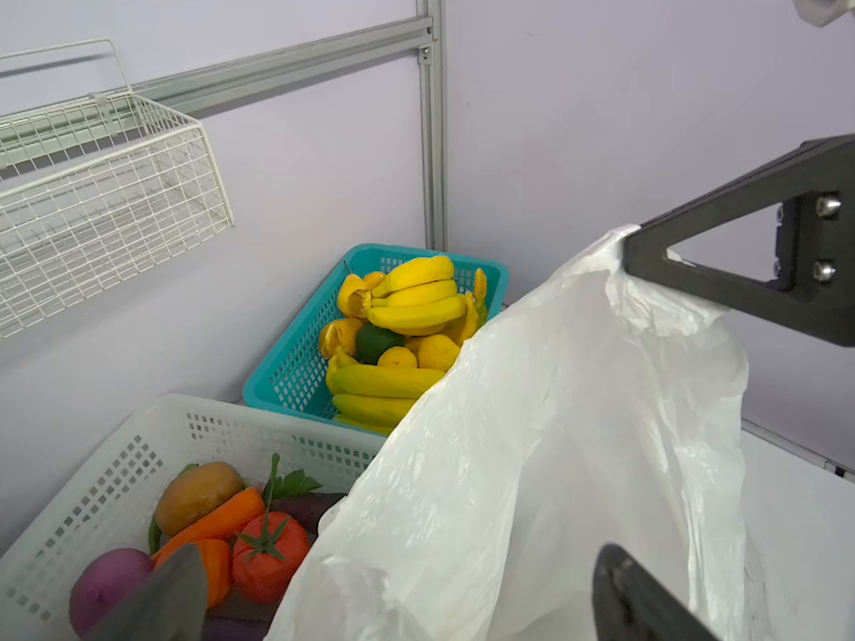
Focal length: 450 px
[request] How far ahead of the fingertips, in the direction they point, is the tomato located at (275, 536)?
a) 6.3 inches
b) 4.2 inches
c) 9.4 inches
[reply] c
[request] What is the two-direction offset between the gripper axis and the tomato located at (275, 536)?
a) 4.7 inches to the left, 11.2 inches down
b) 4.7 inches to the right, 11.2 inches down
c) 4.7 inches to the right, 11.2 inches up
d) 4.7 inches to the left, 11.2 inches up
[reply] a
